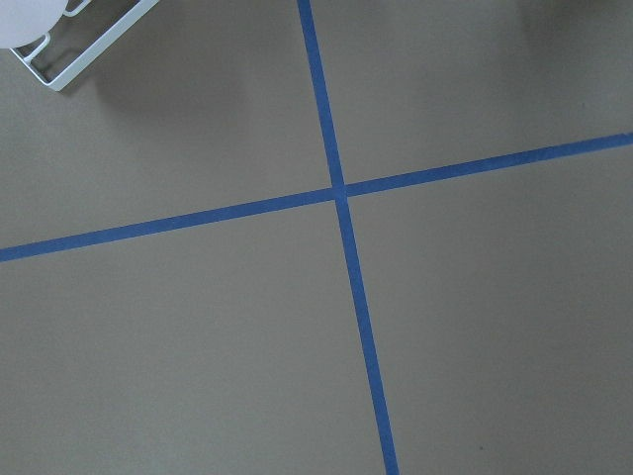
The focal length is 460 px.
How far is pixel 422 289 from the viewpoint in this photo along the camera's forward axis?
1.189 ft

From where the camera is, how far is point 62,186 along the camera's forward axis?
0.362m

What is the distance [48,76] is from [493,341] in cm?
40.7

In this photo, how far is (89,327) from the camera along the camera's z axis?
1.185ft

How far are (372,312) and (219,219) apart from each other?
14.1cm

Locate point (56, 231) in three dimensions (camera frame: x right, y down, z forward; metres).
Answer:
(-0.205, -0.007, 0.362)

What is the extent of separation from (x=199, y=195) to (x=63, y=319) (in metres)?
0.144

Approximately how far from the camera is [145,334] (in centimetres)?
36.1

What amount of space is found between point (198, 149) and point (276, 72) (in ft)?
0.284

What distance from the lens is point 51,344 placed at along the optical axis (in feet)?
1.184

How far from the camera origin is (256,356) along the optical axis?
1.186ft

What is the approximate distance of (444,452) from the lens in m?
0.361

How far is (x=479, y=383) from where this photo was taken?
0.362 meters

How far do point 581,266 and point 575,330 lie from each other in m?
0.050

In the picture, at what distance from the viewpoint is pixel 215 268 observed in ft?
1.187

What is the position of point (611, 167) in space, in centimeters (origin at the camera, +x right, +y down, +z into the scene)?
(23.4, -5.7, 36.3)

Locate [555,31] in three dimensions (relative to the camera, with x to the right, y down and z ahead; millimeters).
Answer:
(189, -166, 364)

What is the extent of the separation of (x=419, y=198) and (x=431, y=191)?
0.036ft
